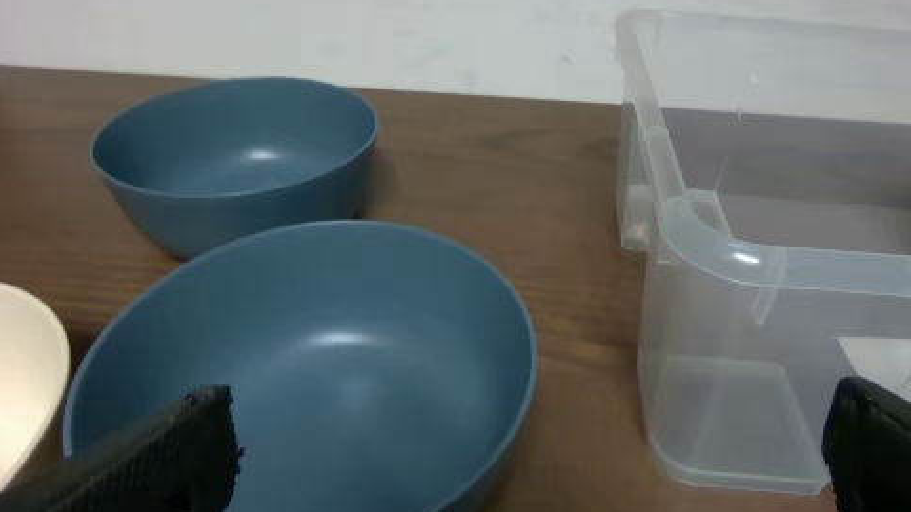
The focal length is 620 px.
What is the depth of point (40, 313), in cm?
24.3
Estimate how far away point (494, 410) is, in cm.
27.2
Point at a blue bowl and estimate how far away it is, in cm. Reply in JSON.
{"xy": [233, 158], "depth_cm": 46.1}
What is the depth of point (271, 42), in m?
0.593
